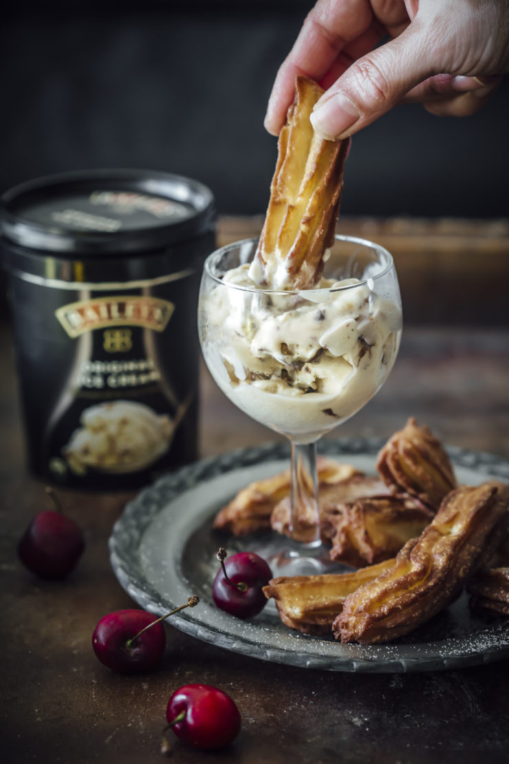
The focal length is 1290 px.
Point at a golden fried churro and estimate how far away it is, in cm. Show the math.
Pixel: (300, 199)
Edges: (287, 287), (315, 82)
Span in the image = sqrt((315 - 287)^2 + (287 - 82)^2) = 207 px
True span: about 7.5 cm
Depth = focal length * true span / span in the image = 1290 * 7.5 / 207 = 46.7 cm
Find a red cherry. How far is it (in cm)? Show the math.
Pixel: (132, 639)
Edges: (96, 654), (199, 601)
Span in the image = sqrt((199 - 96)^2 + (654 - 601)^2) = 116 px
True span: about 4.0 cm
Depth = focal length * true span / span in the image = 1290 * 4.0 / 116 = 44.5 cm
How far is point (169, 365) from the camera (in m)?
0.574
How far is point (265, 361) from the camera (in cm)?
46.3
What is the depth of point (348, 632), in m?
0.441
